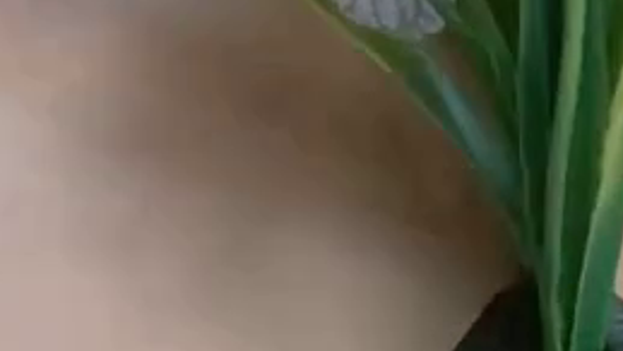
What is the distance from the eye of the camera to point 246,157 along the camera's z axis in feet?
0.35

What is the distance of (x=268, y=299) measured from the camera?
113 millimetres

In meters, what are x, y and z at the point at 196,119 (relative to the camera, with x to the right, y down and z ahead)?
(-0.014, -0.007, 0.105)

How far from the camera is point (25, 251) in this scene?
0.381 ft

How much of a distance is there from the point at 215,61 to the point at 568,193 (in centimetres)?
4.7

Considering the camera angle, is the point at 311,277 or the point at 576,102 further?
the point at 311,277

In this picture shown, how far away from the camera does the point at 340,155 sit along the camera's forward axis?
0.10 meters

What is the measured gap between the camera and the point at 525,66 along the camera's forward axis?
0.284 feet

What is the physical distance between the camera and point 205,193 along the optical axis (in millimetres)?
109

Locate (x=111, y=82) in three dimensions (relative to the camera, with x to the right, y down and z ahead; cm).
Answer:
(-2.4, -1.2, 10.6)

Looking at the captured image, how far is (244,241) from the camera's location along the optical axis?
0.11 m

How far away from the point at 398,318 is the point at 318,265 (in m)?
0.01

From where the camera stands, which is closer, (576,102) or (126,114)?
(576,102)

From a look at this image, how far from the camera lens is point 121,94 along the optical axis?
0.11 meters

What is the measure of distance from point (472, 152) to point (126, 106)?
4.4 cm

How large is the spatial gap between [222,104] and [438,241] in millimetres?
33

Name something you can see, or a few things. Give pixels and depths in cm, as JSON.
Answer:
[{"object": "white sprig", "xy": [559, 157], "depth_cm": 8.7}]
